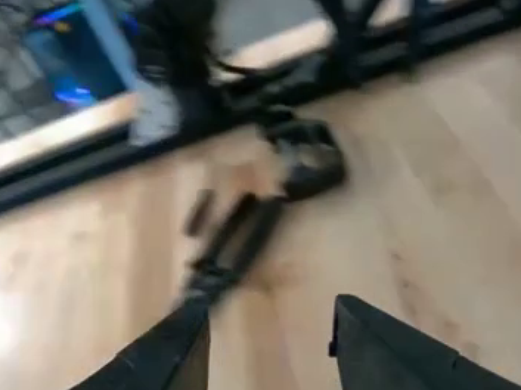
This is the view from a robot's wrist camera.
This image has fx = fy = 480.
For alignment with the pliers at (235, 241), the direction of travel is left.
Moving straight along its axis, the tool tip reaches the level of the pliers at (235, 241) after 28.2 centimeters.
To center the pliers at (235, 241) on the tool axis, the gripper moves 1.1 centimeters to the left and 8.8 centimeters down.
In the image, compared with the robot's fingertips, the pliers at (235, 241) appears higher.
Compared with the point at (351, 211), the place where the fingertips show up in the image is lower.
